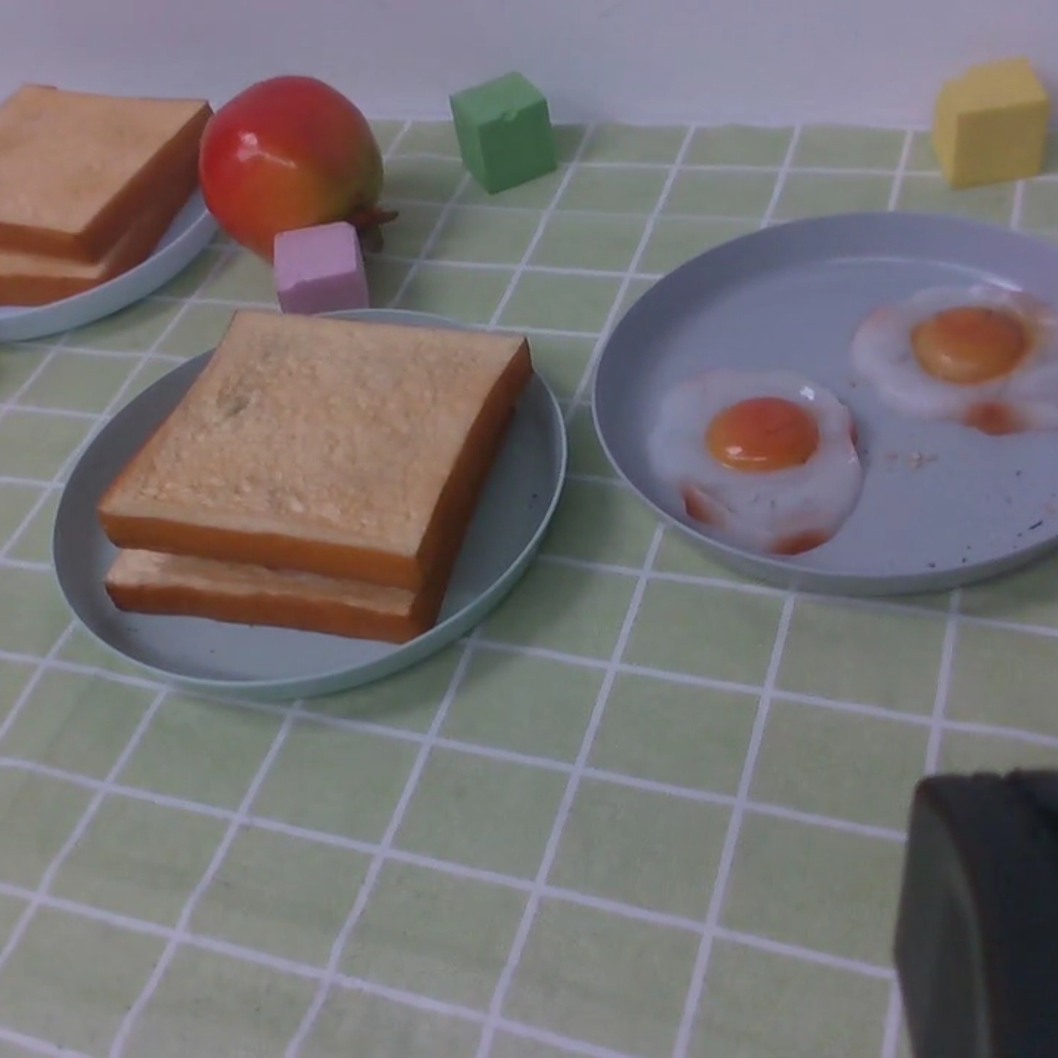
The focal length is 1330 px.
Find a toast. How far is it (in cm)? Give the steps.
Location: (312, 468)
Endpoints: (164, 419), (490, 466)
Span in pixels = √((490 - 164)² + (466 - 419)²) = 329 px
Real span ≈ 11.5 cm
Depth = focal length · real span / span in pixels = 1330 · 11.5 / 329 = 46.5 cm
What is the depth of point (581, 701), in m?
0.410
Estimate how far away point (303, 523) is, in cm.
41.7
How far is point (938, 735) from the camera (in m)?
0.380
